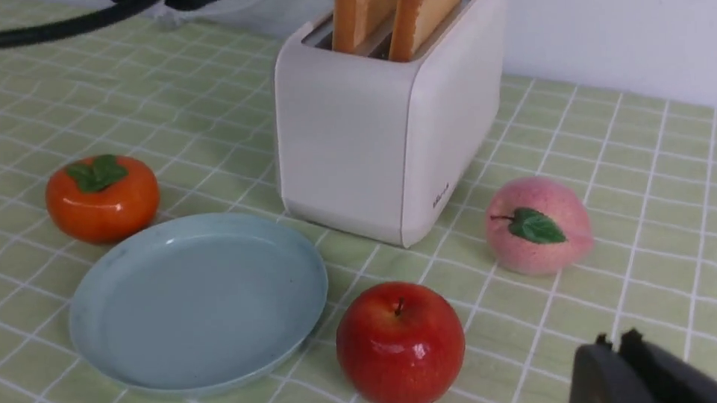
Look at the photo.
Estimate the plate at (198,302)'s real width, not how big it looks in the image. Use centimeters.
19 cm
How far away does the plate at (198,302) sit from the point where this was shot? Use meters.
0.52 m
